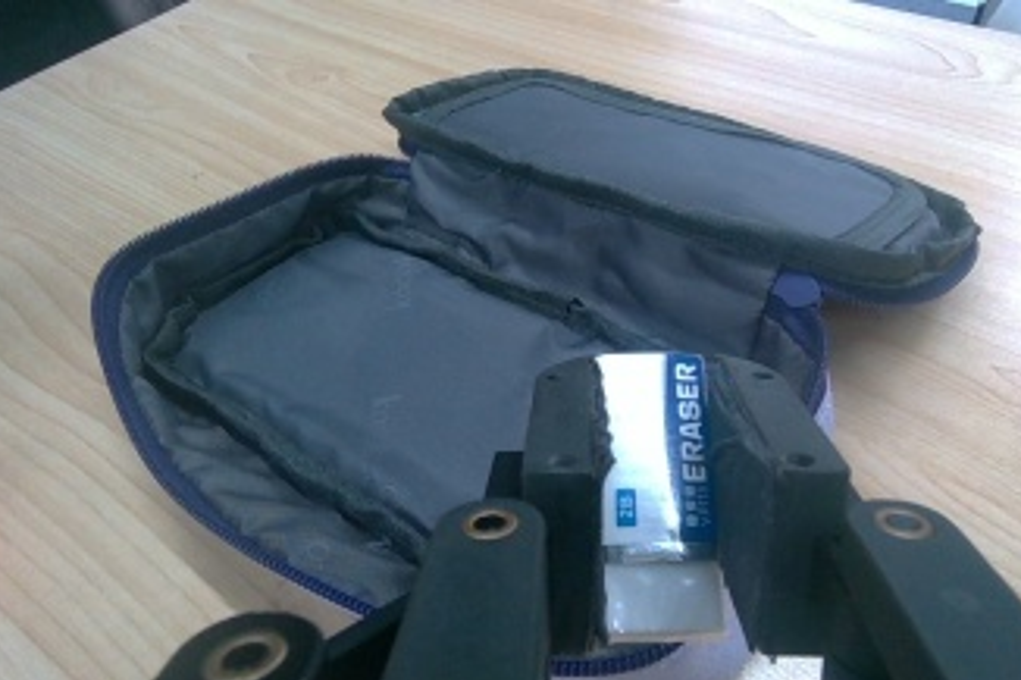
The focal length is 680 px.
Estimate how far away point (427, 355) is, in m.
0.23
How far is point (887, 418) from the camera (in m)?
0.21
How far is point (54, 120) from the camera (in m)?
0.36
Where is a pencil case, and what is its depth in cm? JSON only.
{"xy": [333, 321], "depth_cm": 23.7}
